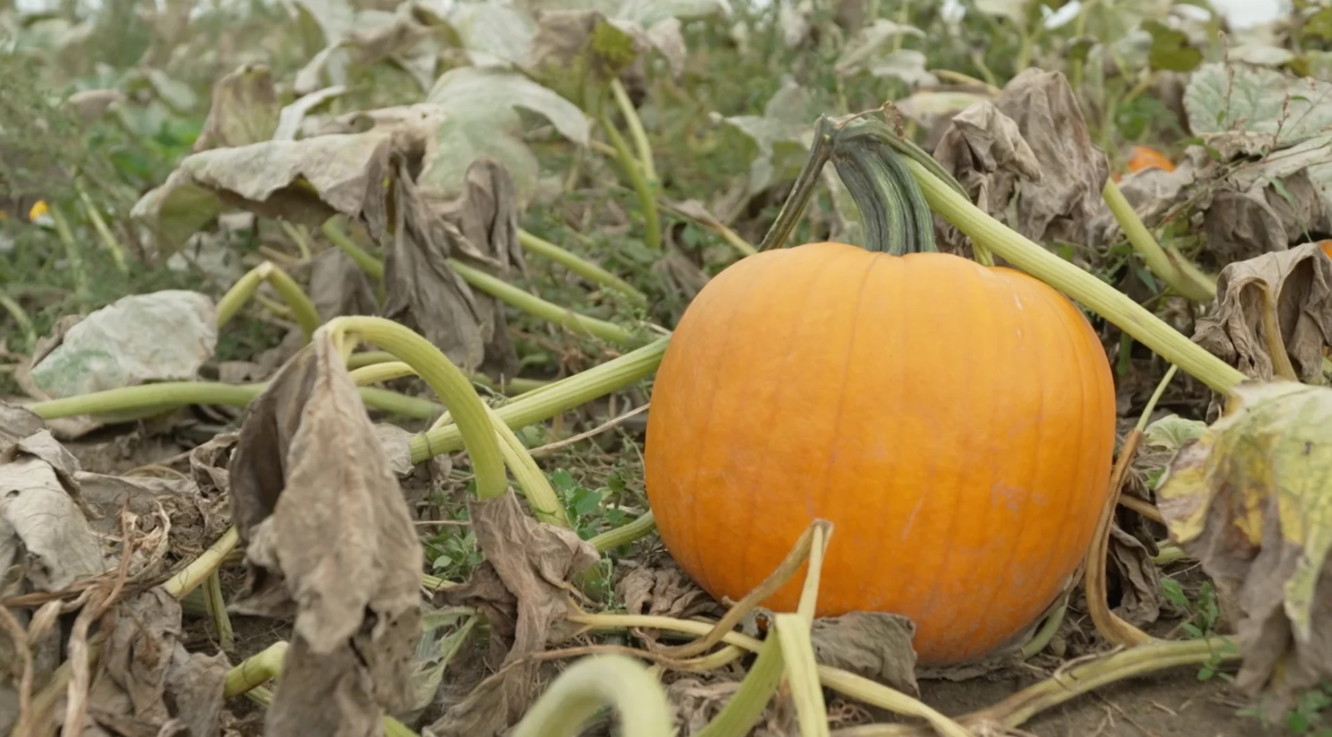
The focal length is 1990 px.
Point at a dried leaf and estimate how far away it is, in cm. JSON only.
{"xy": [325, 548], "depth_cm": 102.1}
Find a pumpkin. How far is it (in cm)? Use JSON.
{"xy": [886, 438], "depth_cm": 121.7}
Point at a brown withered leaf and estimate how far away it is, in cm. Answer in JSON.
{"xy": [275, 184], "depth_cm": 154.6}
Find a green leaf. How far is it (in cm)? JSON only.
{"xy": [493, 125], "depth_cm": 170.9}
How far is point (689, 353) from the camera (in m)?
1.299
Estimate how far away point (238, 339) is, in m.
1.851
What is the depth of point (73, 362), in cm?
154.5
